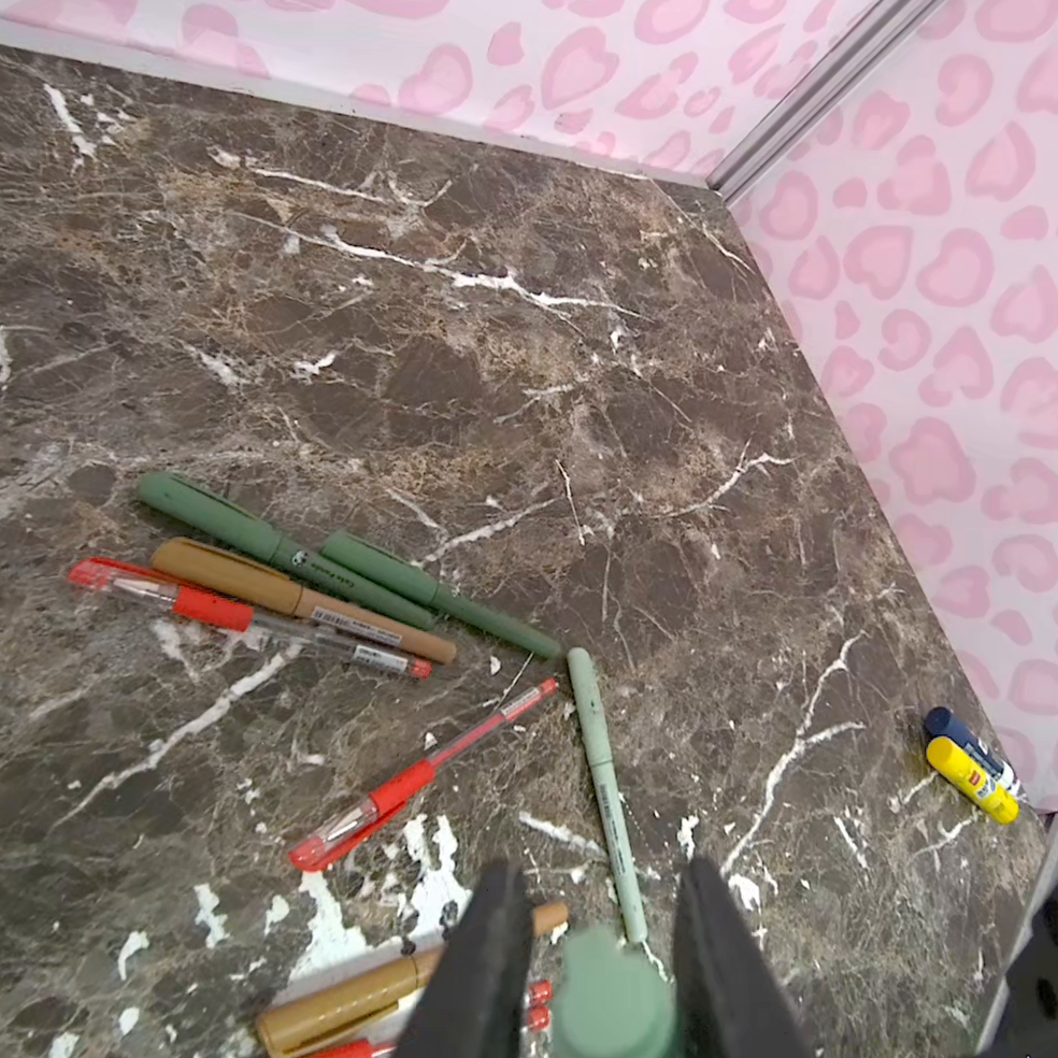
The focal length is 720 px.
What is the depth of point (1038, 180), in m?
0.664
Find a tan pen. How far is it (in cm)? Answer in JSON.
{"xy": [203, 562], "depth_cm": 29.9}
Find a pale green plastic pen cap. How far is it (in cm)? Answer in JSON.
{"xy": [633, 1038], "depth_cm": 7.8}
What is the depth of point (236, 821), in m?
0.279
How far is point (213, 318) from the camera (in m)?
0.359
